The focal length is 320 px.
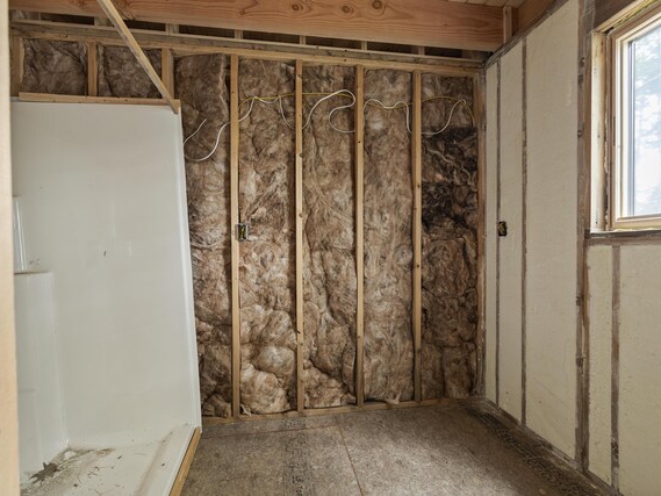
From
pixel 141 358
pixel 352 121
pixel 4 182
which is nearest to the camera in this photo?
pixel 4 182

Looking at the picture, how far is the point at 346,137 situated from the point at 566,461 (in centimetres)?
228

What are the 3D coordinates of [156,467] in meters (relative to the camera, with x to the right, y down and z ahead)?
(-0.85, 1.08, 1.59)

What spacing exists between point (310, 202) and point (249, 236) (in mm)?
478

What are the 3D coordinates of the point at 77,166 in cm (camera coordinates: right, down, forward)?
(-141, -45, 181)

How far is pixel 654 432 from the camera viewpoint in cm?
126

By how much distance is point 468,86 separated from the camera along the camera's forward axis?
2338 mm

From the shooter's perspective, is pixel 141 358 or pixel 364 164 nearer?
pixel 141 358

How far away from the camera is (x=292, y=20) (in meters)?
1.99

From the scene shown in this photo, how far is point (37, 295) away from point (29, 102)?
1061 millimetres

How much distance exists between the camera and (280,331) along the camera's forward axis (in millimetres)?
2205

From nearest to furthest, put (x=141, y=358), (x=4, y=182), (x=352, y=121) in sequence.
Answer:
(x=4, y=182), (x=141, y=358), (x=352, y=121)

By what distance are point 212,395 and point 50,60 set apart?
7.66 feet

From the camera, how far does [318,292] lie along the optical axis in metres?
2.26

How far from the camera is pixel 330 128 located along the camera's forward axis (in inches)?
87.8

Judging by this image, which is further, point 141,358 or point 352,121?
point 352,121

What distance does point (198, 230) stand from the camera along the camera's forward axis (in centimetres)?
214

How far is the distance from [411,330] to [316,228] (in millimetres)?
1015

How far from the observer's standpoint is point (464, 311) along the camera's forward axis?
2.35 m

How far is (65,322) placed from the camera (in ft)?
5.84

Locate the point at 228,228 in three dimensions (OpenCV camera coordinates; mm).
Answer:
(-683, -134, 2162)

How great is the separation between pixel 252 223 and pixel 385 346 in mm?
1279

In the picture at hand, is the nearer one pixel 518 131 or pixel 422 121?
pixel 518 131
